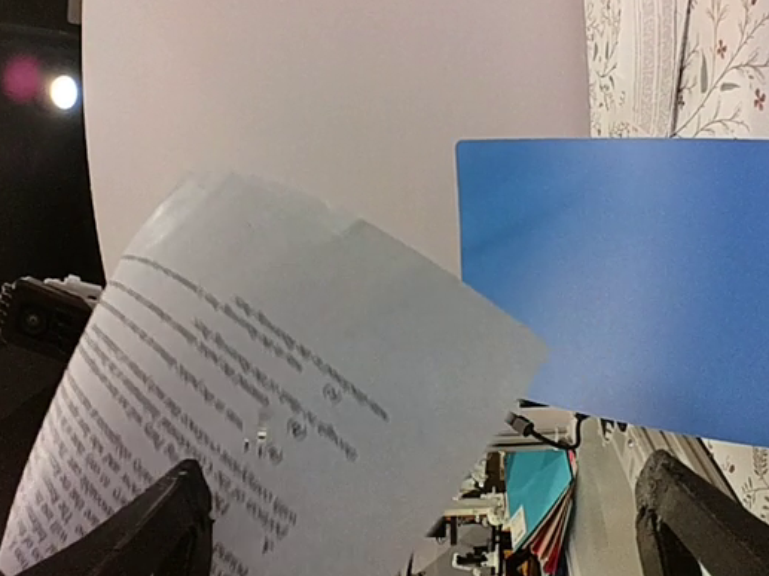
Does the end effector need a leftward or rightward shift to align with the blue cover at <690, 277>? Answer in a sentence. In this image, the blue cover at <690, 277> sits on the gripper's right.
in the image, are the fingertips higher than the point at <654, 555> Yes.
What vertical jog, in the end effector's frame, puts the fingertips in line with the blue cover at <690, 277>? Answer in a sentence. In the tool frame, the vertical correction needed to align with the blue cover at <690, 277> is 3.0 cm down.
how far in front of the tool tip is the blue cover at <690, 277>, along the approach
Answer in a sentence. In the gripper's forward direction, the gap from the tips to the blue cover at <690, 277> measures 13.4 cm.
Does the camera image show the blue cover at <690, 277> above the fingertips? Yes.
